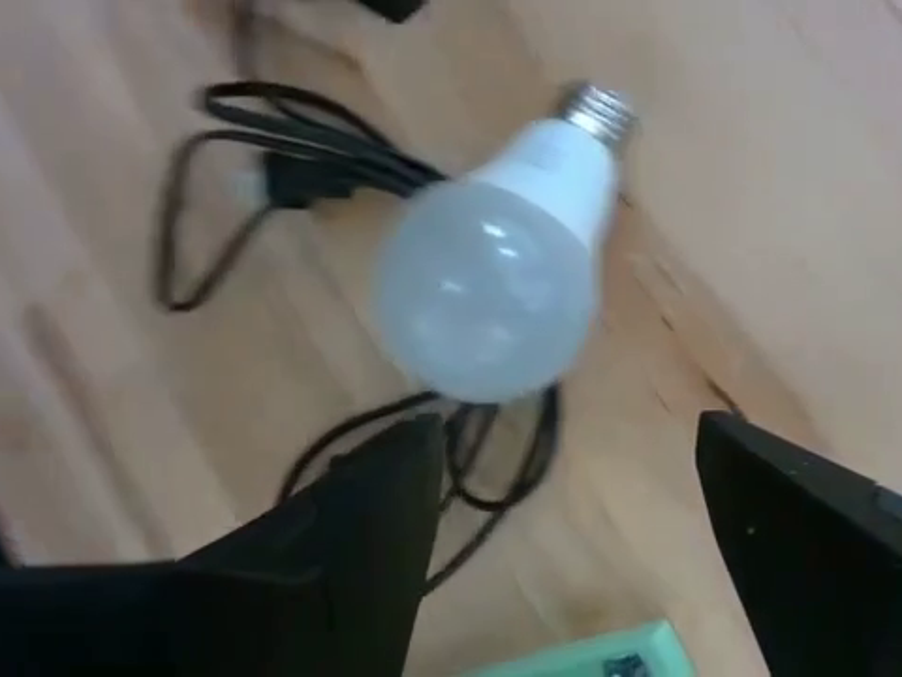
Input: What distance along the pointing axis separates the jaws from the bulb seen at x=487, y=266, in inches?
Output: 1.7
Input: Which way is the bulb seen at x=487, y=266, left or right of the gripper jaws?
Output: left
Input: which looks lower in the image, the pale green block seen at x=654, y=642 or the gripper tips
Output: the pale green block seen at x=654, y=642
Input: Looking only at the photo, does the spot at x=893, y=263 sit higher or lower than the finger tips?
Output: higher
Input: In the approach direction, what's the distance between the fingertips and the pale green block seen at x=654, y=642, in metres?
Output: 0.044
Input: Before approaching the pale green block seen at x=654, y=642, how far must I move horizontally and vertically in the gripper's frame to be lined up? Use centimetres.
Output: 2.6 right, 9.6 down
